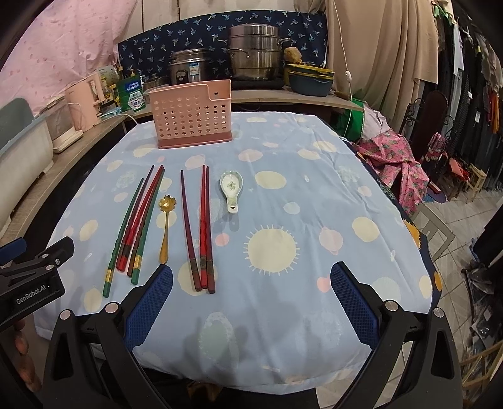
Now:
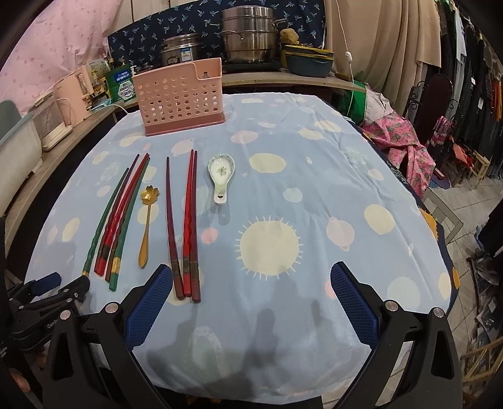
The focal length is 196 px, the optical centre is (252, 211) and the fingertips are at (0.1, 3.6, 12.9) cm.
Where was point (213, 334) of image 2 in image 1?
[226, 318]
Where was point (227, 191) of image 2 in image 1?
[237, 203]
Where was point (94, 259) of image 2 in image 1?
[117, 257]
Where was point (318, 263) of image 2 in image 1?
[312, 264]
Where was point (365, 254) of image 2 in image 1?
[352, 257]
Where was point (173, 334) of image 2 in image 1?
[191, 319]
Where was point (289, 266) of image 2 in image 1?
[288, 265]
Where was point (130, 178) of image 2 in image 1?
[147, 187]
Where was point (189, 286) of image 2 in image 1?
[205, 280]
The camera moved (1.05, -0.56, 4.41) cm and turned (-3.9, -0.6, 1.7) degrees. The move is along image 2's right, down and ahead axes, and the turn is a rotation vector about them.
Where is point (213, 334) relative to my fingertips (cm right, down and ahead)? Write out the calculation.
Same point in image 1: (226, 318)
Lens distortion: too large to triangulate
Depth ≈ 13.7 cm
Right of the camera ≈ -3.2 cm
Down from the camera ≈ 10.2 cm
Offset = (right, down, depth) − fingertips = (-3.2, 10.2, 13.7) − (0.1, 3.6, 12.9) = (-3.3, 6.6, 0.8) cm
If I closed now, would that point be between the fingertips? no
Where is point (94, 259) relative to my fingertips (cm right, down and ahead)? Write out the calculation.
Same point in image 1: (117, 257)
Lens distortion: too large to triangulate
Depth ≈ 17.9 cm
Right of the camera ≈ -19.9 cm
Down from the camera ≈ 6.0 cm
Offset = (right, down, depth) − fingertips = (-19.9, 6.0, 17.9) − (0.1, 3.6, 12.9) = (-20.0, 2.4, 5.0) cm
If I closed now, would that point be between the fingertips? no
